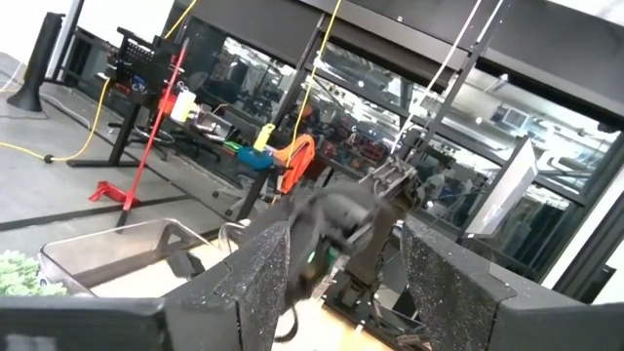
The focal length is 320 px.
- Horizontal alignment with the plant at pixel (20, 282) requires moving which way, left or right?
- Left
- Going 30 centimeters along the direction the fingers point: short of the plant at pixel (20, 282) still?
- No
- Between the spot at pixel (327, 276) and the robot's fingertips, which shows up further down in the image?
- The spot at pixel (327, 276)
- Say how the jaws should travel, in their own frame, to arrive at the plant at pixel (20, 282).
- Left by 28.5 centimeters / down by 13.5 centimeters / forward by 14.4 centimeters
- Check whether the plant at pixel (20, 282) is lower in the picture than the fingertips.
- Yes
